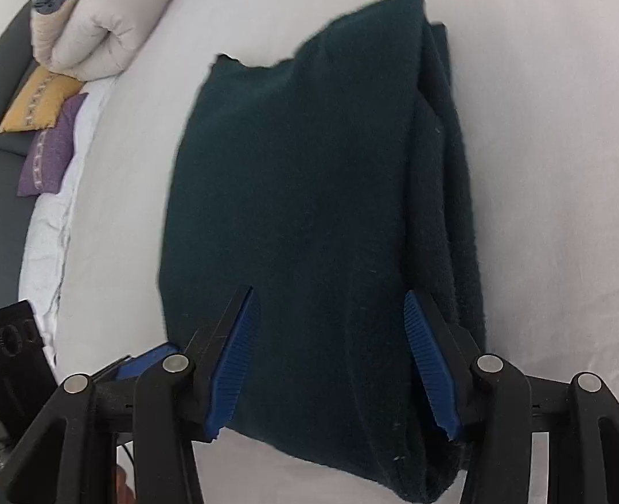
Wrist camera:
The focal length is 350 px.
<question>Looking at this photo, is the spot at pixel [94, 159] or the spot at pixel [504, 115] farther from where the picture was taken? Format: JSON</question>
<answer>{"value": "spot at pixel [94, 159]"}</answer>
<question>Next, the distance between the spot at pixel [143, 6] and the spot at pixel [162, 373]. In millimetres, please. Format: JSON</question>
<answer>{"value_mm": 1169}</answer>
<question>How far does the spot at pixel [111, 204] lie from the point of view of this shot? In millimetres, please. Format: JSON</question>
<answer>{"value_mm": 626}</answer>
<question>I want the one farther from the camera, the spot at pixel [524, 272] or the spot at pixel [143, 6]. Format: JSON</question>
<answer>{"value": "spot at pixel [143, 6]"}</answer>
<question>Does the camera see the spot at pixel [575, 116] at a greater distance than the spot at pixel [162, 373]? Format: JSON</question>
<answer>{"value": true}</answer>
